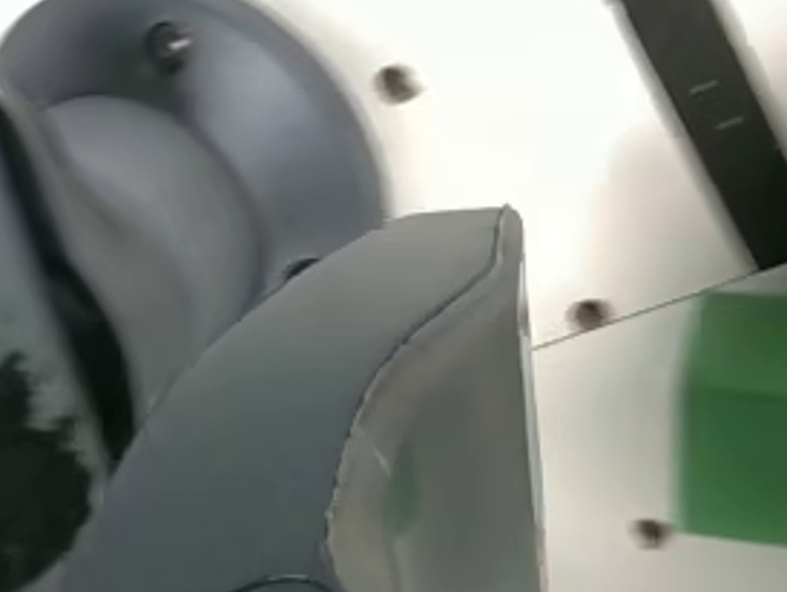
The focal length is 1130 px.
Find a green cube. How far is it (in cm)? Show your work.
Position in the image: (782, 372)
Edge pixels: (776, 543), (783, 296)
Apparent size = √((783 - 776)² + (543 - 296)²) = 247 px
Physical size ≈ 5.4 cm
Depth = focal length × physical size / apparent size = 1130 × 5.4 / 247 = 24.7 cm
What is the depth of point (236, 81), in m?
0.24
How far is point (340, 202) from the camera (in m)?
0.26
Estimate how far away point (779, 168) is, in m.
0.24
